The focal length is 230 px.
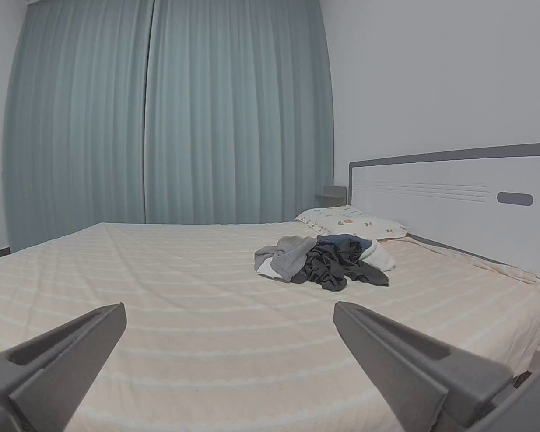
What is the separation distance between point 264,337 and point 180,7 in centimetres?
255.0

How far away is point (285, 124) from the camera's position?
1.926 m

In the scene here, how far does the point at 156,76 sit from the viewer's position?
156.5 centimetres

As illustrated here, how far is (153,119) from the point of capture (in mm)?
1626

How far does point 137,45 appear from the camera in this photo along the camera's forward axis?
57.54 inches

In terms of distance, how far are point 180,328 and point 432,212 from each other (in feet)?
3.922

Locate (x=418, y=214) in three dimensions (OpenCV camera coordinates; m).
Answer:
(0.796, 0.002, 1.136)

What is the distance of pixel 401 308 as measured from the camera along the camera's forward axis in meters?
0.550

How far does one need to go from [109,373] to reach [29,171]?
2365 mm

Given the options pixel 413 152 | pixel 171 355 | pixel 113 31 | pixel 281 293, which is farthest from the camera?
pixel 113 31

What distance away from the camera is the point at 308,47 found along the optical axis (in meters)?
1.859

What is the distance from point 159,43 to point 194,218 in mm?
1618

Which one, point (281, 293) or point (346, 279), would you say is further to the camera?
point (346, 279)

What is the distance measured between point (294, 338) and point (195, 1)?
2601mm

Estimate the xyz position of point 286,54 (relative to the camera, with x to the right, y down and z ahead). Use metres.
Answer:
(0.204, -1.480, 1.821)

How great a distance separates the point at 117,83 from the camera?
1.482 metres

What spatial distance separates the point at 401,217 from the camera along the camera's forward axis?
125.6 centimetres

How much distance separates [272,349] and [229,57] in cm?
211.6

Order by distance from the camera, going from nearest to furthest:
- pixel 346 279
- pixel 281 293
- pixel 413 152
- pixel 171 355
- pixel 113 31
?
pixel 171 355, pixel 281 293, pixel 346 279, pixel 413 152, pixel 113 31

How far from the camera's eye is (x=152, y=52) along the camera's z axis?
4.958 ft

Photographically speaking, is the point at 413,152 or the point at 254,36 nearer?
the point at 413,152

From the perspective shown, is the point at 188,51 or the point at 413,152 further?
the point at 188,51

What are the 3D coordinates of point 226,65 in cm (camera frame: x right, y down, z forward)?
(-33.6, -131.2, 170.6)
